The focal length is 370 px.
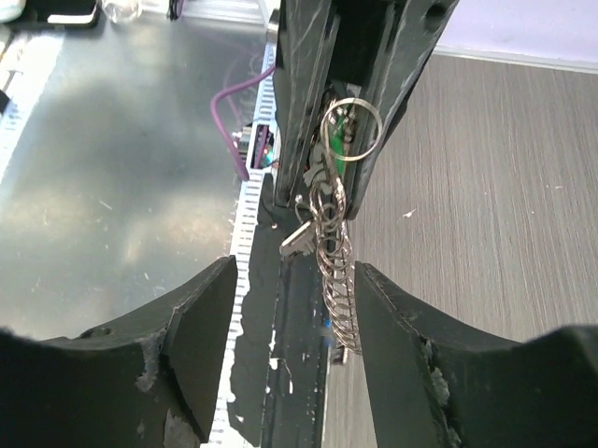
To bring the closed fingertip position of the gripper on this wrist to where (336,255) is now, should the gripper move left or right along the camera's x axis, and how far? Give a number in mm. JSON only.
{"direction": "right", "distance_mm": 19}

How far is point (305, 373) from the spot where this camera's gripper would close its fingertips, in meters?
0.329

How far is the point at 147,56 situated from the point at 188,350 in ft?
2.105

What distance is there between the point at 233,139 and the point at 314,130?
1.395 ft

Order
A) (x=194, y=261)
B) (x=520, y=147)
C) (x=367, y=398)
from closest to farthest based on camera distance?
(x=367, y=398) < (x=194, y=261) < (x=520, y=147)

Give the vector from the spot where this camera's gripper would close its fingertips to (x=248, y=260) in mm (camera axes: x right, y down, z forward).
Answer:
(-66, 31, 333)

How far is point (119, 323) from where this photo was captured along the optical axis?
8.0cm

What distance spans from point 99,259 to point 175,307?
0.447 meters

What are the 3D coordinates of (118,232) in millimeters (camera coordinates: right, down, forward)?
(-244, 12, 487)

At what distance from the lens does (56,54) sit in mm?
594

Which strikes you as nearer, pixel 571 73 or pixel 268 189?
pixel 268 189

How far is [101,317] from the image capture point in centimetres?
44.7

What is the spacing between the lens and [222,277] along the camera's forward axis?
0.125 meters

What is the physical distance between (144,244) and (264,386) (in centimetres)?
24.0

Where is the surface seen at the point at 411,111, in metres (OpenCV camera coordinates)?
(0.181, -0.183, 0.593)

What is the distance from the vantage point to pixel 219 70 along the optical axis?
1.968 ft

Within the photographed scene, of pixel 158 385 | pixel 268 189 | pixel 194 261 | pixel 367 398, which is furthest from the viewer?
pixel 268 189

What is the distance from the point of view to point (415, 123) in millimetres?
584

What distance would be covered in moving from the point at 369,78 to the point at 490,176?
0.488 meters

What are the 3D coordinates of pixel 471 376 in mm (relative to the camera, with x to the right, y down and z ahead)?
(24, 21, 50)

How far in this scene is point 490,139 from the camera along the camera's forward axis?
1.906 feet

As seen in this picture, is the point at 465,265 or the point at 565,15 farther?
the point at 565,15

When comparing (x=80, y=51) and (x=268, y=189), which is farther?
(x=80, y=51)

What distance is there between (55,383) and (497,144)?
652mm

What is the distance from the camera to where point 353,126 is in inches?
5.72

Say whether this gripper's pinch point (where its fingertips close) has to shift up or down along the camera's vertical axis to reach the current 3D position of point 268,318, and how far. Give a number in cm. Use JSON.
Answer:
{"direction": "down", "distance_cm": 10.1}

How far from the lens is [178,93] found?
0.578m
